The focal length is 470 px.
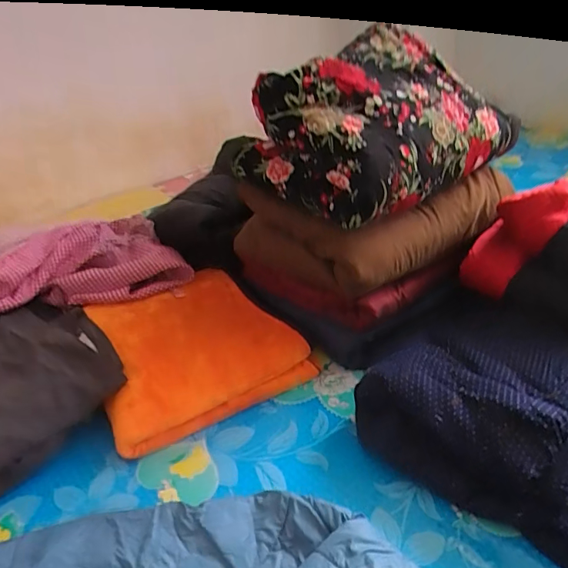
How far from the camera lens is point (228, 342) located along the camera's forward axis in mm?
712

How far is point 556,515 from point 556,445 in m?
0.066

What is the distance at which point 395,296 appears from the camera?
0.678 m

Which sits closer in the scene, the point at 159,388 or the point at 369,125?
the point at 369,125

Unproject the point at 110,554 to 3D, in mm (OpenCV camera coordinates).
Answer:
(-181, 282, 491)

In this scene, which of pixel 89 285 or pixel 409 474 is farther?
pixel 89 285

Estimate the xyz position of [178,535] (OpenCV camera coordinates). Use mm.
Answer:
(-112, 268, 503)

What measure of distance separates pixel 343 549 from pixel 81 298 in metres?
0.567

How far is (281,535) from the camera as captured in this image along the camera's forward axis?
49.6 cm

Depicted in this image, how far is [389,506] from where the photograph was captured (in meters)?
0.542

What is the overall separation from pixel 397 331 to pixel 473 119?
0.320 m

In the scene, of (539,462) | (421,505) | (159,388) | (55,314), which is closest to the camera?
(539,462)

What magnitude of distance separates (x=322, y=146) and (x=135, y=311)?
16.10 inches

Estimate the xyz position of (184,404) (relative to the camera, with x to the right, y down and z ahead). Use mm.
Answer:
(-135, 163, 638)

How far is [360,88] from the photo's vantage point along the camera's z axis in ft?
2.010

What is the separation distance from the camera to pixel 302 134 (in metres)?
0.587

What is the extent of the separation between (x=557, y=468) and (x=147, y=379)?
1.649ft

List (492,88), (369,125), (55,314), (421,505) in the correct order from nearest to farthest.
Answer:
(421,505) → (369,125) → (55,314) → (492,88)

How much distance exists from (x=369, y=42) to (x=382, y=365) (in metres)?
0.472

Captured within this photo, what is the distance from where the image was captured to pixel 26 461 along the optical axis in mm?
587

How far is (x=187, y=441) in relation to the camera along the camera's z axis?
0.632 m

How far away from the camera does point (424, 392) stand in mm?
547

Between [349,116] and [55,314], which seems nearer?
[349,116]
